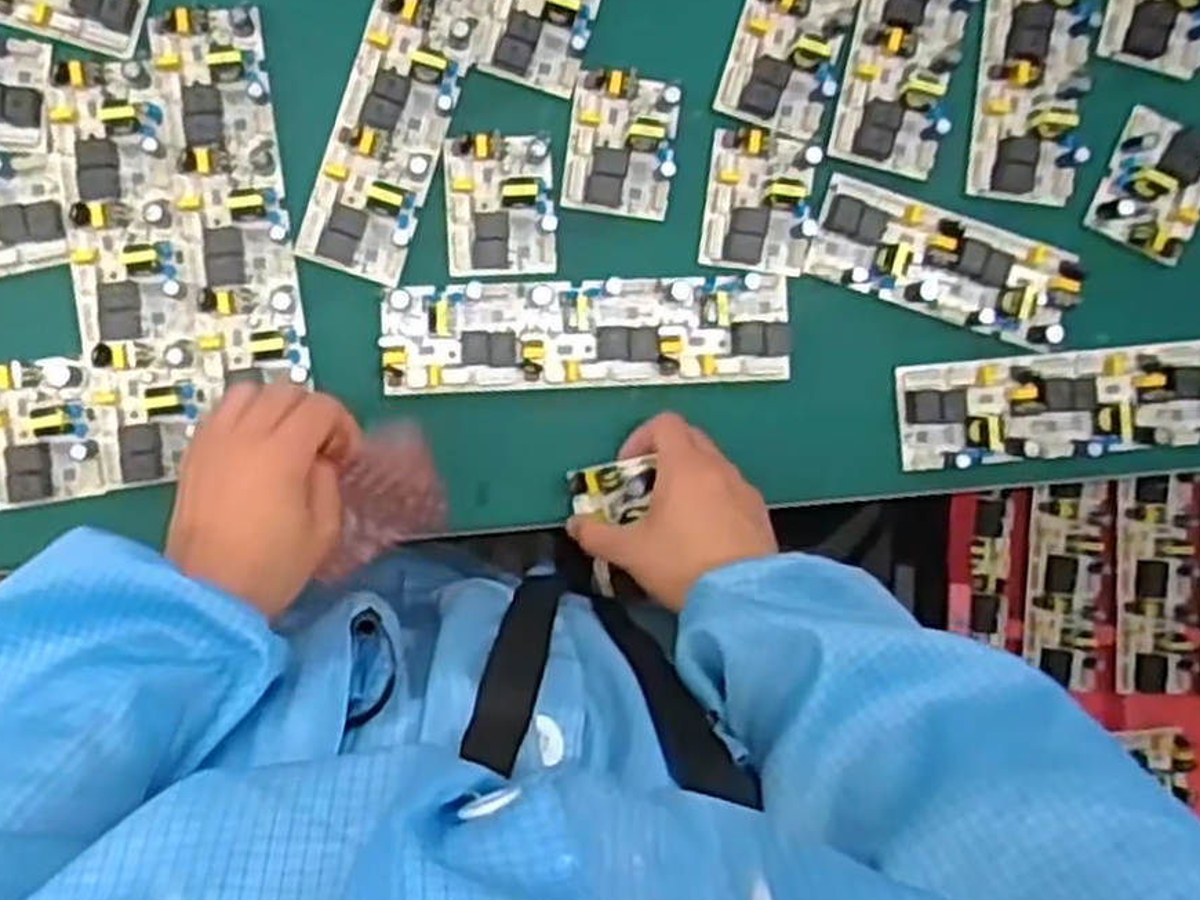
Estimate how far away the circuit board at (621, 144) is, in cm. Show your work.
Opposite edges: (634, 72), (614, 216)
Real size ≈ 8.5 cm
Size in pixels = sqrt((634 - 614)^2 + (216 - 72)^2) = 145 px
Focal length ≈ 1080 px
Depth = focal length * real size / size in pixels = 1080 * 8.5 / 145 = 63.3 cm
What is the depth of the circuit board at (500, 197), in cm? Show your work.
Opposite edges: (500, 134), (500, 277)
Real size ≈ 8.3 cm
Size in pixels = 277 - 134 = 143 px
Depth = focal length * real size / size in pixels = 1080 * 8.3 / 143 = 62.7 cm
